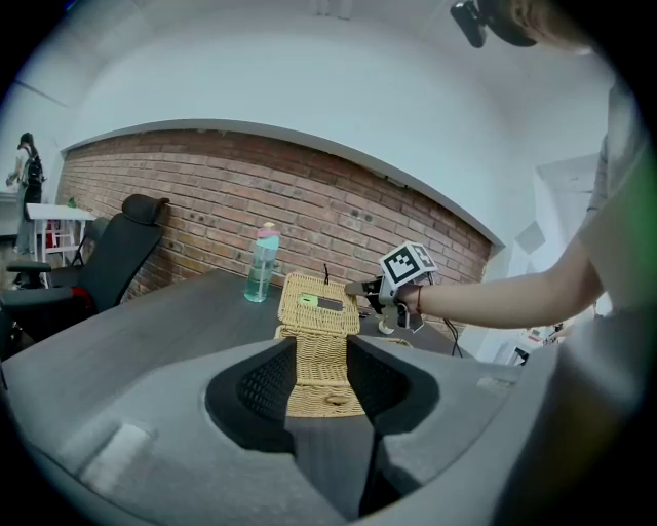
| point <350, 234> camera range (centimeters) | 74.4 |
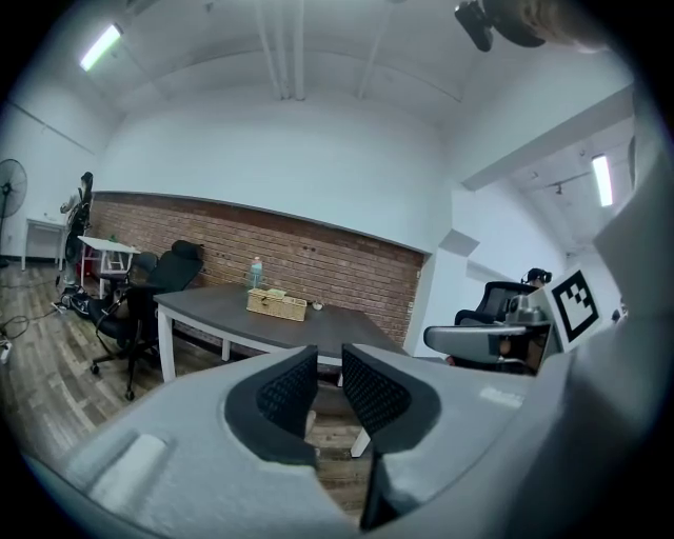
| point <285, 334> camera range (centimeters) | 62.7 |
